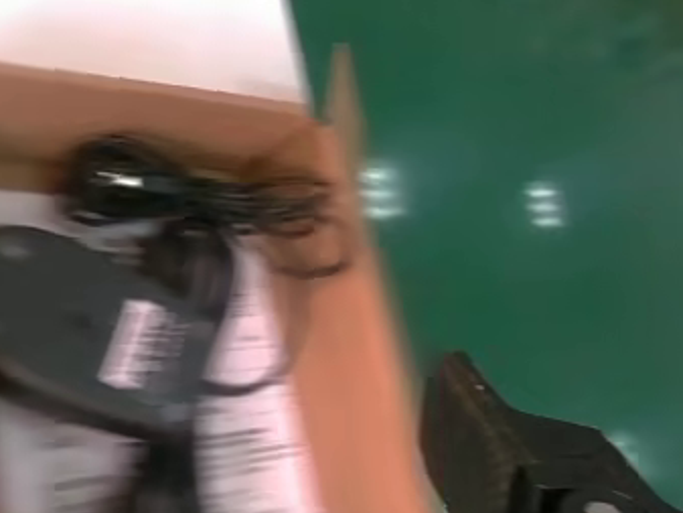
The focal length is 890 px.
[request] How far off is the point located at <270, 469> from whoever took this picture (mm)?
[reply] 367 mm
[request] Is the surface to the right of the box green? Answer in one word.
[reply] Yes
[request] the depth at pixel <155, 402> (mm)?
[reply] 308 mm
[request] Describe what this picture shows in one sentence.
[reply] A blurry view of an open cardboard box holding a dark rounded device, a bundled black cable and printed paper, on a shiny green surface with part of a black gripper at the lower right.
